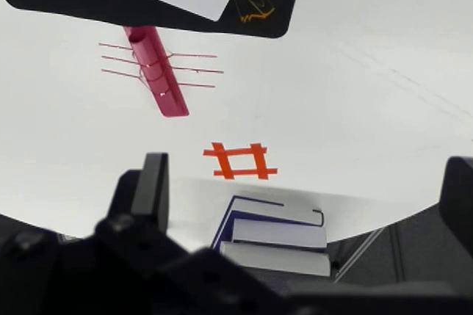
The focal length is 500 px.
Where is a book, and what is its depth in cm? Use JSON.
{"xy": [262, 232], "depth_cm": 99.7}
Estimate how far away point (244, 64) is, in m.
0.72
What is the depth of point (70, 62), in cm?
76.0
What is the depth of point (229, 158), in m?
0.91
